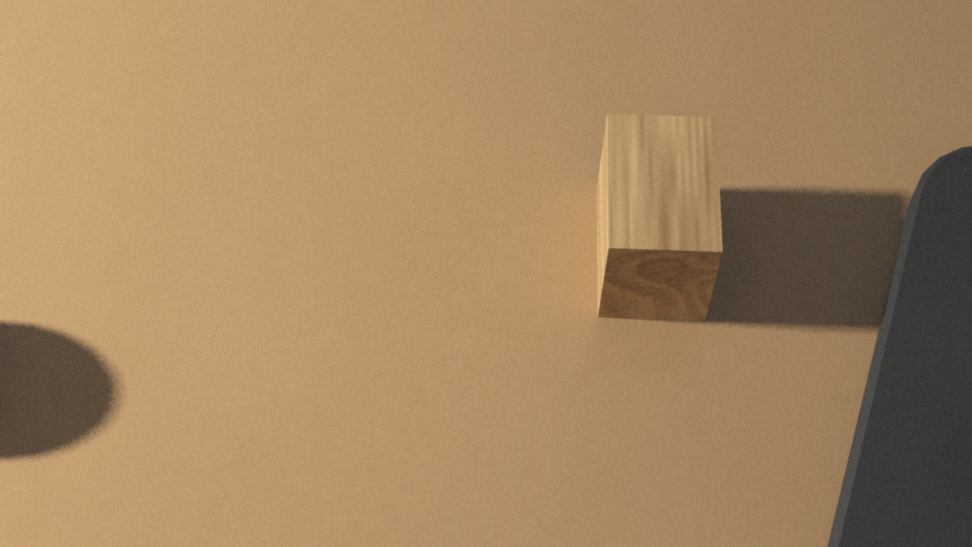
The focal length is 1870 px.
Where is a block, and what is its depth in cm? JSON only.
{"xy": [658, 217], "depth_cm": 49.3}
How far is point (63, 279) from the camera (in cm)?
52.1
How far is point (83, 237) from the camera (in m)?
0.528
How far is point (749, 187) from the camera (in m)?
0.543
